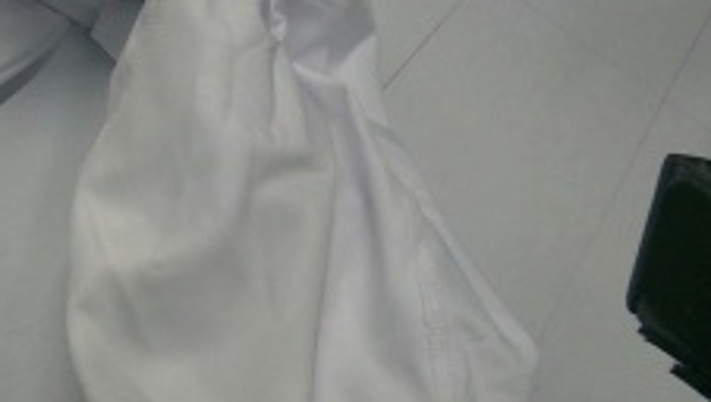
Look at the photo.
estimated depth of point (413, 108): 0.261 m.
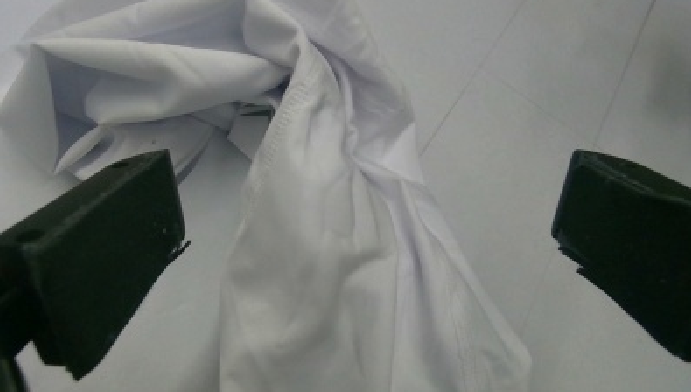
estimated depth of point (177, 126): 0.179 m.
